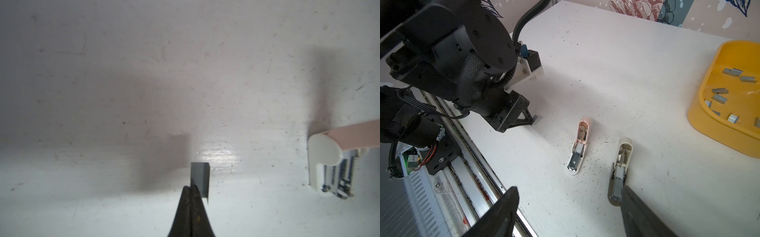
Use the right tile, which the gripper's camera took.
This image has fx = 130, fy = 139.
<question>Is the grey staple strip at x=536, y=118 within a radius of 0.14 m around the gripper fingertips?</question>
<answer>No.</answer>
